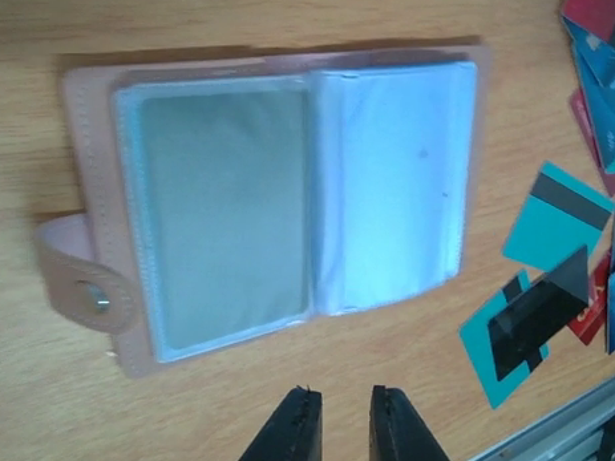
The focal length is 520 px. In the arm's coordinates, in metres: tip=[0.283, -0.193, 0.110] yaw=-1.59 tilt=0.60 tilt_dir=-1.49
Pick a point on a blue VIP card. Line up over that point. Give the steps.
Blue VIP card: pixel (563, 218)
Where the gripper would land: (188, 246)
Gap right in the picture ≈ 0.211 m
Gap up in the picture ≈ -0.037 m (measured in the arm's xy plane; from this camera angle, the point appears above the landing spot)
Picture right, in the arm's axes = (cos(yaw), sin(yaw)) = (cos(-1.59), sin(-1.59)) = (-0.019, -1.000)
Picture up, in the arm's axes = (-sin(yaw), cos(yaw)) = (1.000, -0.019)
Move = gap right × picture right + gap up × picture up = 0.211 × (-0.019, -1.000) + (-0.037) × (1.000, -0.019) = (-0.041, -0.210) m
Target = tip + move = (0.283, -0.193) + (-0.041, -0.210) = (0.242, -0.403) m
Distance to move = √((-0.041)² + (-0.210)²) = 0.214 m
Already lined up (within 0.02 m)? 0.214 ≥ 0.02, so no
